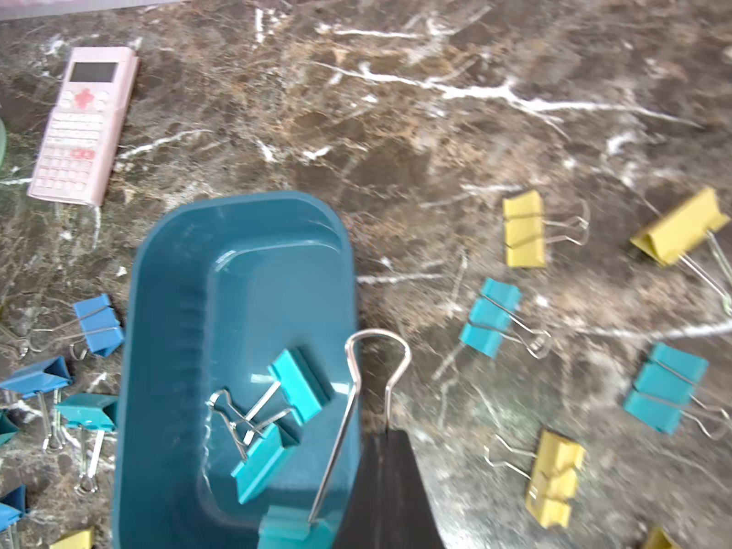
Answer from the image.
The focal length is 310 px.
### the depth at the spot at (62, 288)? Use centimeters.
Around 33.0 cm.

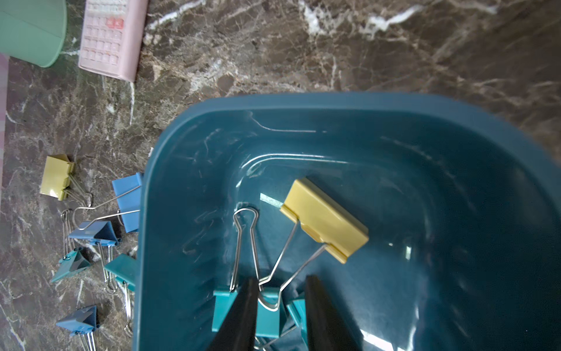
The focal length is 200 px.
### the depth at the teal clip at (267, 316)? Use centimeters.
Around 12.9 cm.

